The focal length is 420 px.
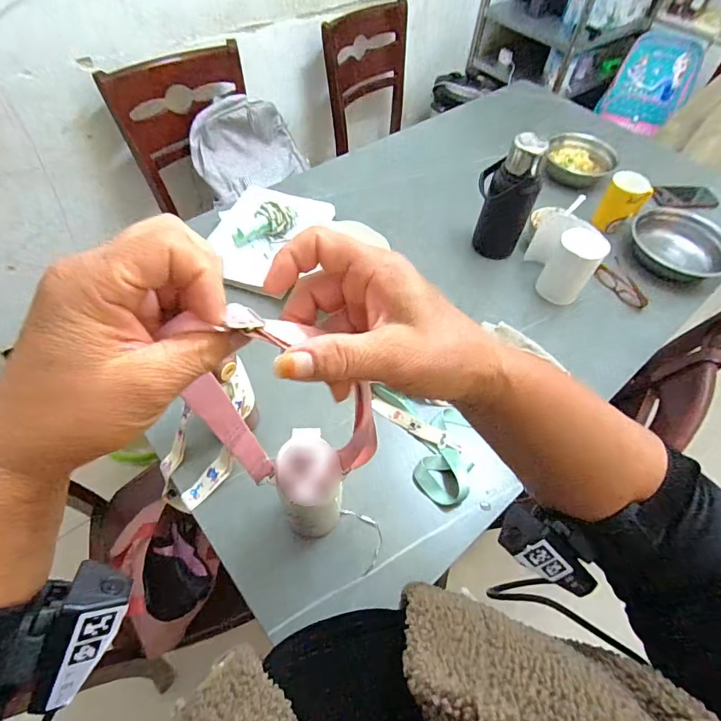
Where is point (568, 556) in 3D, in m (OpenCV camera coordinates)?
(0.135, 0.127, 0.272)

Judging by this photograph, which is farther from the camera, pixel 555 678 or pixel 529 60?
pixel 529 60

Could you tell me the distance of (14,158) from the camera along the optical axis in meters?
1.182

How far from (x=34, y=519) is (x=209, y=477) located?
46.9cm

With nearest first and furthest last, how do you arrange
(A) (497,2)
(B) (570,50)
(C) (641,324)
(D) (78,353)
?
(D) (78,353) → (C) (641,324) → (B) (570,50) → (A) (497,2)

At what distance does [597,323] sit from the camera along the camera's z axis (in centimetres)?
84.0

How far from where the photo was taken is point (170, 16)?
1.122 metres

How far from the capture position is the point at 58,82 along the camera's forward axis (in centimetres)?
111.1

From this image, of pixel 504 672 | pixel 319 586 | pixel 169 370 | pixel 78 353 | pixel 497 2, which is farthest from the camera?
pixel 497 2

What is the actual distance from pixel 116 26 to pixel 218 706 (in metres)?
1.446

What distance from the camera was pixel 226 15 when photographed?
1216 millimetres

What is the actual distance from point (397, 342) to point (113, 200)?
60.89 inches

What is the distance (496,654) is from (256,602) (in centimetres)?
43.2

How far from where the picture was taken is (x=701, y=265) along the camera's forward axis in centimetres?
93.0

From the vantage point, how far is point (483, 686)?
20.1cm

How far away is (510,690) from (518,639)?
0.125 feet

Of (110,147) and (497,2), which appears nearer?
(110,147)

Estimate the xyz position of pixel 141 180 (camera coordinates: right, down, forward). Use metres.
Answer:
(-0.727, -0.595, 1.389)

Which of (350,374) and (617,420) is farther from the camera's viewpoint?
(617,420)

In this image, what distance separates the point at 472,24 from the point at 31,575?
2.147 meters

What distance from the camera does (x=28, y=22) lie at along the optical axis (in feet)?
3.253

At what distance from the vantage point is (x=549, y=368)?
0.769ft

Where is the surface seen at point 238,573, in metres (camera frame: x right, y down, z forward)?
(-0.167, 0.291, 0.571)
